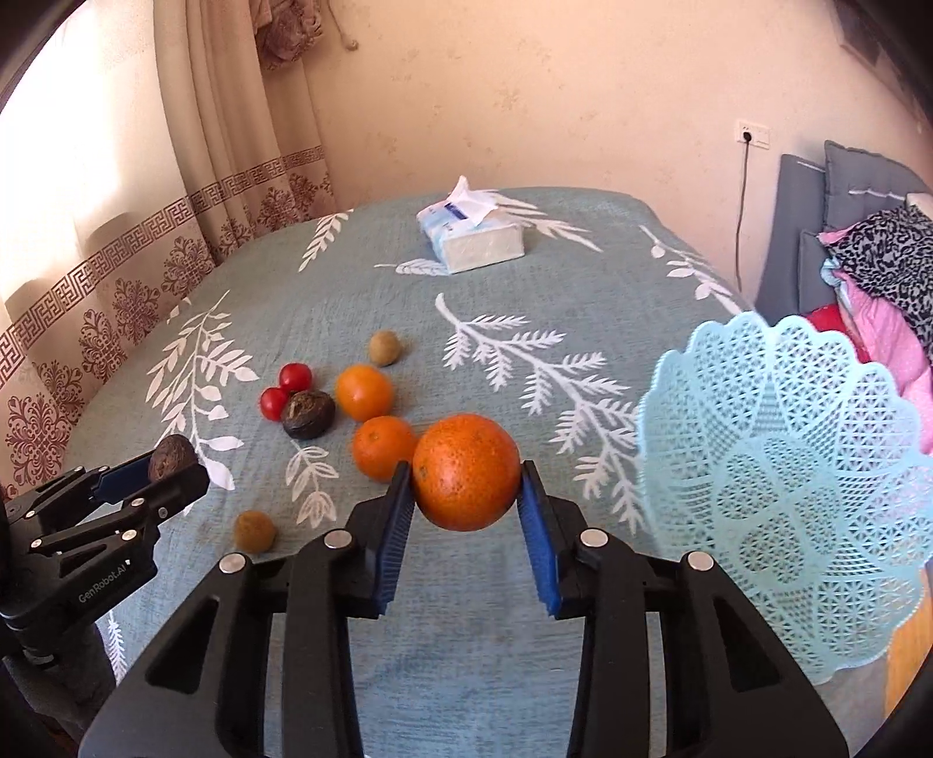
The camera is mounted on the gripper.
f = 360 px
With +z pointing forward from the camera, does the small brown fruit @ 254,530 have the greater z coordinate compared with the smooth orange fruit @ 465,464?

Yes

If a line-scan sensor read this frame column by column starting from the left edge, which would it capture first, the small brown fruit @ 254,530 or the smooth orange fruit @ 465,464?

The small brown fruit

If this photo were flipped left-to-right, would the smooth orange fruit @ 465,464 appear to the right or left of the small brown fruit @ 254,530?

Left

